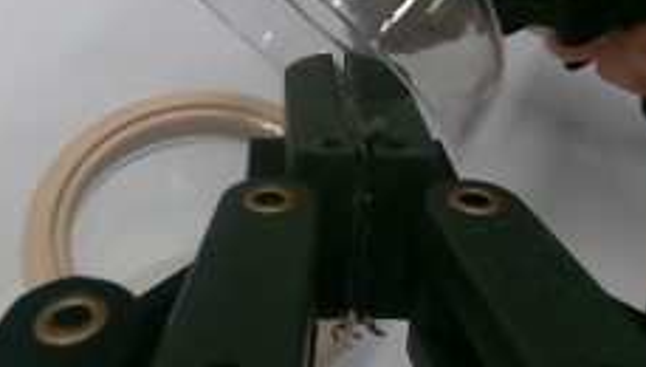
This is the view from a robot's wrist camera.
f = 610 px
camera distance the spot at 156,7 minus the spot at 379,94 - 211 mm
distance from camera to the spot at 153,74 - 287 mm
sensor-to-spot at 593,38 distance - 178 mm
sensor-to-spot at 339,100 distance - 102 mm
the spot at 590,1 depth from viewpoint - 169 mm
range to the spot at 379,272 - 90 mm
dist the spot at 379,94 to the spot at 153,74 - 207 mm
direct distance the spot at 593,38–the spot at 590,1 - 12 mm
